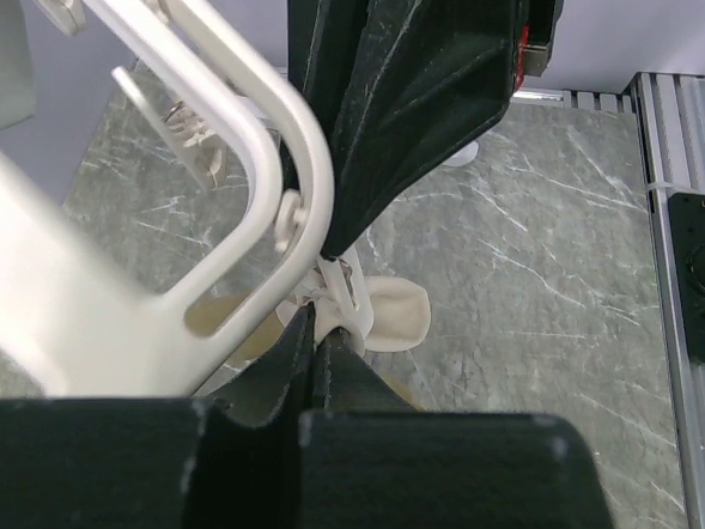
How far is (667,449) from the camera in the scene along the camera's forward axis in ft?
1.466

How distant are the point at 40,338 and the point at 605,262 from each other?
0.557m

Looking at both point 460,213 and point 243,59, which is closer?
point 243,59

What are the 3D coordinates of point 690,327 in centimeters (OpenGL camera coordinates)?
(34.6, -6.5, -48.6)

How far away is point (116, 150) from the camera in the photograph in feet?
1.985

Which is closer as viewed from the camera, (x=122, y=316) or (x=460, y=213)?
(x=122, y=316)

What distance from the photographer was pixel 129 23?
3.76 inches

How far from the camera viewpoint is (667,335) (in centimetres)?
49.2

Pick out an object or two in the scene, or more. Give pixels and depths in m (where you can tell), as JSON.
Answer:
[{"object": "pale label", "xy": [396, 314]}, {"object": "white clip", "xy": [344, 298], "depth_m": 0.143}]

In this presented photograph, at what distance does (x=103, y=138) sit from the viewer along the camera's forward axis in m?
0.614

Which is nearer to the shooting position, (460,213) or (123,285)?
(123,285)

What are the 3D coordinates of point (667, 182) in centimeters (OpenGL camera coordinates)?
(37.4, 9.7, -56.1)

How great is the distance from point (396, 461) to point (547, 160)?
61.6cm

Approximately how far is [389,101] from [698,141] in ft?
2.097

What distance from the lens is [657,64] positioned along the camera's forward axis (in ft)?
2.031

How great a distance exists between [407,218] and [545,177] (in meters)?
0.178

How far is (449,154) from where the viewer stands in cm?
14.3

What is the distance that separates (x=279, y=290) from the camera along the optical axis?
9.9cm
